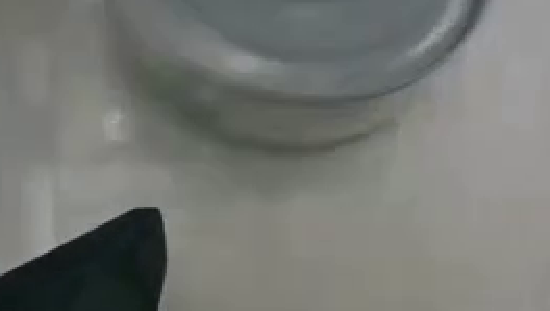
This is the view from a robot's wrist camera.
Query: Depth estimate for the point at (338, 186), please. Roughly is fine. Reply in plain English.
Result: Along the camera's viewing axis, the point at (338, 186) is 165 mm out.
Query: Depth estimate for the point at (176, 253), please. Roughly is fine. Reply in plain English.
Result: Along the camera's viewing axis, the point at (176, 253) is 156 mm out.
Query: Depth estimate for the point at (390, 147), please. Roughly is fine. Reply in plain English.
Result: Along the camera's viewing axis, the point at (390, 147) is 170 mm out.
